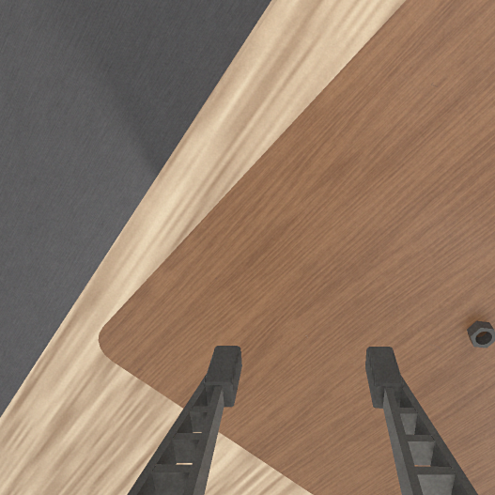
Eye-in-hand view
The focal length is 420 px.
Prompt: Does the hand's line of travel pass the spot at <361, 10> at a distance of 5 centimetres or less?
Response: no

Prompt: In the wrist-mounted camera's frame, is an up or a down shift needed to point at the spot at <33, 389>?
Response: down

Prompt: How far is the spot at <240, 472> from the fingertips, broken down into sideways, up-down and forward-back?
Response: 4.3 centimetres left / 18.4 centimetres down / 11.0 centimetres forward

Prompt: fingertips to the nut at <484, 339> under 25 centimetres?
Response: yes

Prompt: Forward gap along the gripper's pointing direction between gripper tips and the spot at <361, 10>?
Response: 10.4 centimetres

Prompt: With 6 centimetres more along my pointing direction, would I still be short of the spot at <33, 389>?
Response: yes

